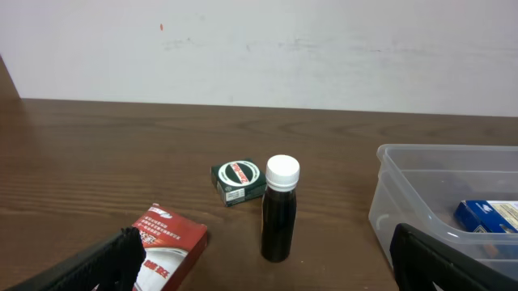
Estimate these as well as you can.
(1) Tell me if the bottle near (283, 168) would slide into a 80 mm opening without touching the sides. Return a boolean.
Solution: True
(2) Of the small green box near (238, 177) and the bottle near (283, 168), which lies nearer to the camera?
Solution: The bottle, by the look of it.
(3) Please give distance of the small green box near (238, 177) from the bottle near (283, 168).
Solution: Best guess: 5.2 in.
